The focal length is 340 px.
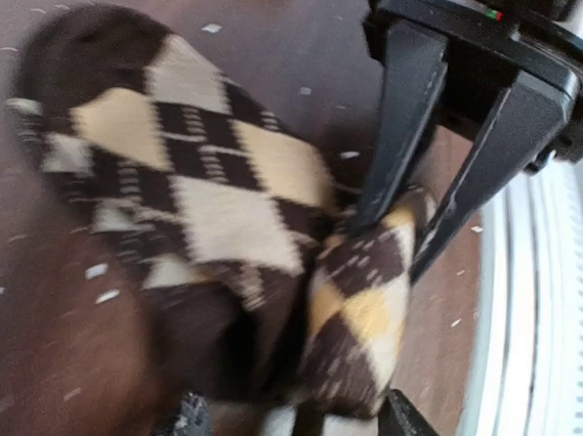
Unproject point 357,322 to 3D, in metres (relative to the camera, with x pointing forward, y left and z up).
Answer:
(0.084, -0.017, -0.027)

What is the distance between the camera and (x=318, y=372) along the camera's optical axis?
8.0cm

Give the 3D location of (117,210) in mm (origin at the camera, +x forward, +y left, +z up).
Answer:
(114, 63, 3)

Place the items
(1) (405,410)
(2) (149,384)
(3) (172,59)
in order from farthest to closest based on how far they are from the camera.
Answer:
(3) (172,59) > (2) (149,384) > (1) (405,410)

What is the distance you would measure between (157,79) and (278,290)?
105mm

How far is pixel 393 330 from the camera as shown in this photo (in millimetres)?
86

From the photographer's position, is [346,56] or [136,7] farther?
[346,56]

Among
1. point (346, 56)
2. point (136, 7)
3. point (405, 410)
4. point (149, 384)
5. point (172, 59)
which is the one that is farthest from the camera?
point (346, 56)

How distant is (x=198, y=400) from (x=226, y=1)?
21.7 centimetres

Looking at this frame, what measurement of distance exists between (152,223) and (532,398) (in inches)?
8.37

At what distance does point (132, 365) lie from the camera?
10.0 cm

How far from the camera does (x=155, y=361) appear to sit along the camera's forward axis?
0.338ft

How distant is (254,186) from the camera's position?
5.01 inches

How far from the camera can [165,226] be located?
0.113m

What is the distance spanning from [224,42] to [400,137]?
0.402 feet

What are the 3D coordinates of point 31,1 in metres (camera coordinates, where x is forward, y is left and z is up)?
(0.145, 0.163, 0.139)

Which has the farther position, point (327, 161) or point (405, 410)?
point (327, 161)

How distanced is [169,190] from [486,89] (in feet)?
0.383

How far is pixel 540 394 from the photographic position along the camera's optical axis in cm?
14.6

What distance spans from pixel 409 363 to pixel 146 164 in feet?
0.435

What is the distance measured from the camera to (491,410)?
134mm

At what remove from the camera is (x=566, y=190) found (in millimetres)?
235

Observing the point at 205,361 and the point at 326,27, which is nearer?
the point at 205,361
